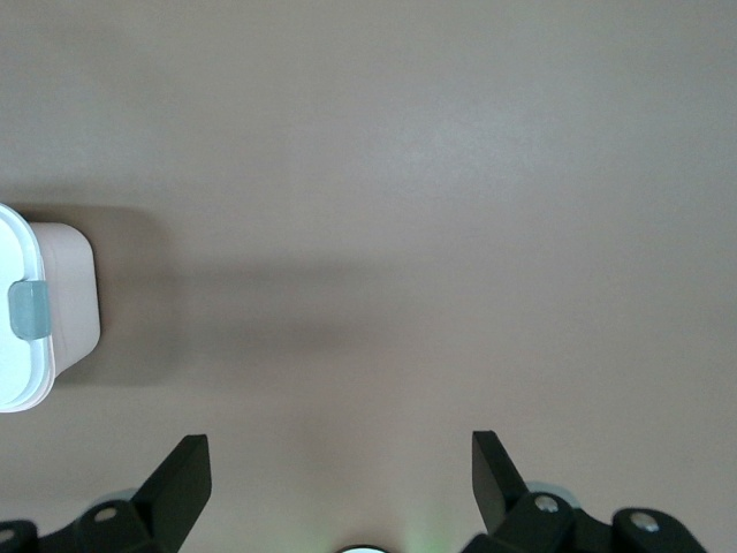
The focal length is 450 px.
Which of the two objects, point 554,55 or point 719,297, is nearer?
point 554,55

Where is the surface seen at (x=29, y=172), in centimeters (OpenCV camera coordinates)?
(-47.3, -14.7, 61.1)

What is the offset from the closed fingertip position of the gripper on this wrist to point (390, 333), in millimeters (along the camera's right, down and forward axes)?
(39, 19, 471)

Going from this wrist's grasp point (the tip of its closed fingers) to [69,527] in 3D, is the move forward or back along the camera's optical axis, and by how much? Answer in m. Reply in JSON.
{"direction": "back", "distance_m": 0.058}

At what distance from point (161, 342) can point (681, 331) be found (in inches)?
29.22

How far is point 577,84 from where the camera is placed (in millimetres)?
561

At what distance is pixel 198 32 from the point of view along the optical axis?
1.860 feet

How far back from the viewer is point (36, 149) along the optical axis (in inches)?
23.78

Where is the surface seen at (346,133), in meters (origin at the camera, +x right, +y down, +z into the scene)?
(-0.033, -0.191, 0.584)

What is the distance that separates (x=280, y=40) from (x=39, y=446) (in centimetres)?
70.9

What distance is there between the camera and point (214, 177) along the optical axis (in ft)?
1.977

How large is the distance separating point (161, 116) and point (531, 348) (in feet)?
1.961

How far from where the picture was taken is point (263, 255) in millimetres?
620

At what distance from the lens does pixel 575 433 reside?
65.3 centimetres

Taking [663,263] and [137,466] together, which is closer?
[663,263]

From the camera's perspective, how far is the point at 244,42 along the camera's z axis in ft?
1.860

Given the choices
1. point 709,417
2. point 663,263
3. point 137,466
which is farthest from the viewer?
point 137,466

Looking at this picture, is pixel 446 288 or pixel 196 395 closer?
pixel 446 288

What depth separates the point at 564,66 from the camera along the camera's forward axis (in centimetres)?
55.8

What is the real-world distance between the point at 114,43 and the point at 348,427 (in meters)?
0.615

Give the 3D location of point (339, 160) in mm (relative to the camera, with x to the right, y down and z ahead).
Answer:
(-43, -156, 592)

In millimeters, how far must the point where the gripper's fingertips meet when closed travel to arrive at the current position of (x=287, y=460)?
574

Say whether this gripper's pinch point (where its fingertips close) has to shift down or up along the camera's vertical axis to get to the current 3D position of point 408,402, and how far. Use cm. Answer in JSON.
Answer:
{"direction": "down", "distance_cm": 12.3}

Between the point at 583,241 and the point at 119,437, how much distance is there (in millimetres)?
744

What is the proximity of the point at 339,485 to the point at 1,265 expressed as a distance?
52.7 cm

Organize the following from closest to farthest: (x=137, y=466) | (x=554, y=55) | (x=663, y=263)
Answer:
1. (x=554, y=55)
2. (x=663, y=263)
3. (x=137, y=466)

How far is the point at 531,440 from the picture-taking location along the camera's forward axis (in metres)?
0.658
